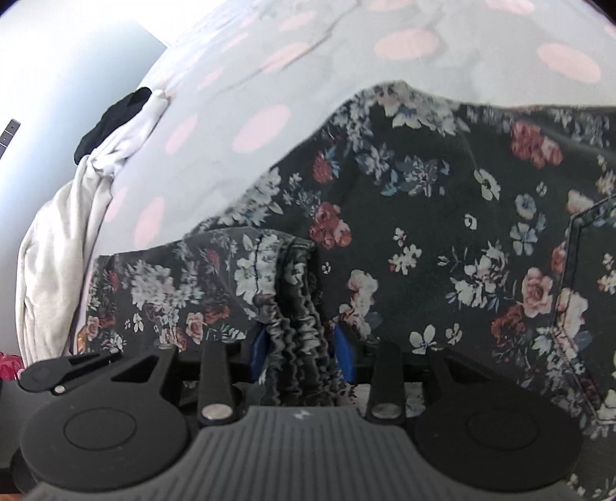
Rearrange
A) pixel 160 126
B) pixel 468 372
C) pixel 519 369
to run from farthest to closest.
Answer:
pixel 160 126 → pixel 519 369 → pixel 468 372

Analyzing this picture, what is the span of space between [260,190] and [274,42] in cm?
34.4

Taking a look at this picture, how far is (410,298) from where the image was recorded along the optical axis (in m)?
0.128

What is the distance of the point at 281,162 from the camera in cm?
18.7

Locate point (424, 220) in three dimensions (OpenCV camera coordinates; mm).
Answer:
(56, -17, 126)

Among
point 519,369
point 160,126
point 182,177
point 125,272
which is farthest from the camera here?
point 160,126

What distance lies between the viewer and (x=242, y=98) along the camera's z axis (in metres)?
0.324

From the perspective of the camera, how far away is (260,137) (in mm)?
267

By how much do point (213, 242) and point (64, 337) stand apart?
46.0cm

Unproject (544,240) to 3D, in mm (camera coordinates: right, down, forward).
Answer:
(121, -8, 107)

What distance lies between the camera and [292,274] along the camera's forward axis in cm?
13.6

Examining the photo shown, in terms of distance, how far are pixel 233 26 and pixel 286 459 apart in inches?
33.49

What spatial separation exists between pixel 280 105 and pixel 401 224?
21.5 cm

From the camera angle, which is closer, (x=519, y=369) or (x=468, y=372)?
(x=468, y=372)

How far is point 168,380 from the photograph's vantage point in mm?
66

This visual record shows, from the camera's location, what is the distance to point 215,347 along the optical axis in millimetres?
86

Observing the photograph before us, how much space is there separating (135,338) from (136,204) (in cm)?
23.9

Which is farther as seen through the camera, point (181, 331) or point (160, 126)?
point (160, 126)

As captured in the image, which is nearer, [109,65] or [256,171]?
[256,171]

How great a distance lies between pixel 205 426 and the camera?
51mm

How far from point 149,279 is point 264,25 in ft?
1.778

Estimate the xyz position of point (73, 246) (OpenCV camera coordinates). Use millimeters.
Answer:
(-411, -18, 387)

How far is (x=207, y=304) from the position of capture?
18.5 cm
